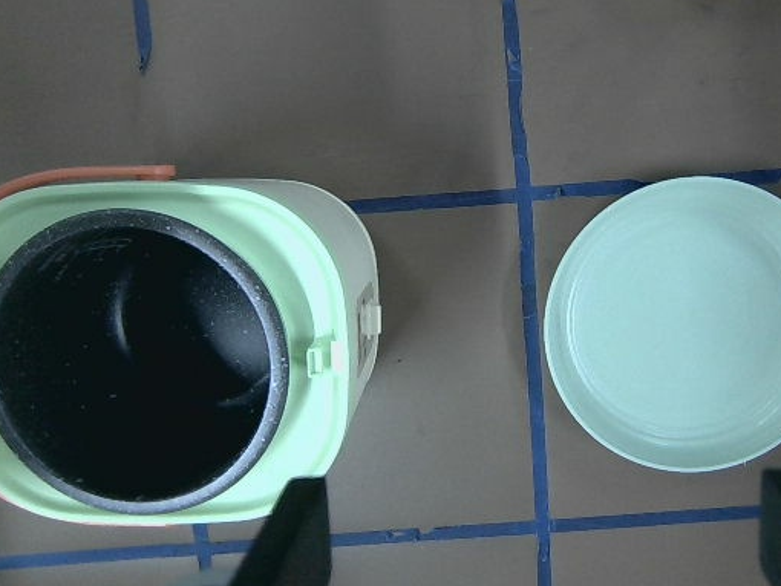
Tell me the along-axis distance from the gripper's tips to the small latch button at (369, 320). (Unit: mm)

247 millimeters

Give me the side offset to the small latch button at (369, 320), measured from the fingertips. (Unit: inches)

3.2 inches left

